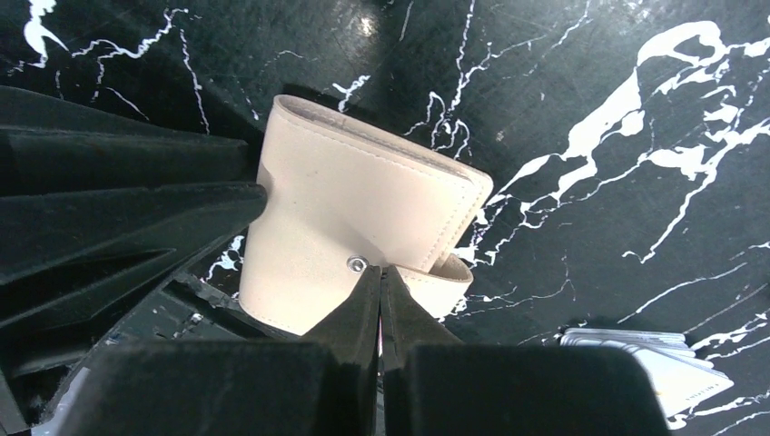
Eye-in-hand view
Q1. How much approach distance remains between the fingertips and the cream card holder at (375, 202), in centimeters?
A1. 1.5 centimeters.

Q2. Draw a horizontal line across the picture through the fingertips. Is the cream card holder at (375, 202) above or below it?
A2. Above.

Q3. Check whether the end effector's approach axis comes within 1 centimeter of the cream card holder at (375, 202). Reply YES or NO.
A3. NO.

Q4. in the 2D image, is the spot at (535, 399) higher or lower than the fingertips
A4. Lower.

